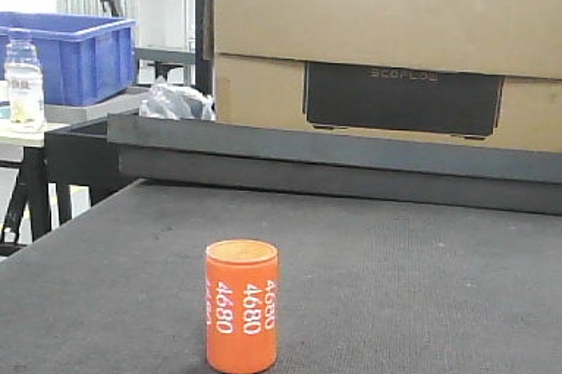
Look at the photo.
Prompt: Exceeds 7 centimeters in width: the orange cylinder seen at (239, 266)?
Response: No.

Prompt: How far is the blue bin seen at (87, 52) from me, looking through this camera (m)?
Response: 1.438 meters.

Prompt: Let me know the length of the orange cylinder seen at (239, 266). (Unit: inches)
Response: 3.4 inches.

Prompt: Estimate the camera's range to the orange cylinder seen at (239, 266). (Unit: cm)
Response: 43.5 centimeters.

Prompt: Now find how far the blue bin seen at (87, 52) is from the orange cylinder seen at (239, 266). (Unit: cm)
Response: 118.7 centimeters.

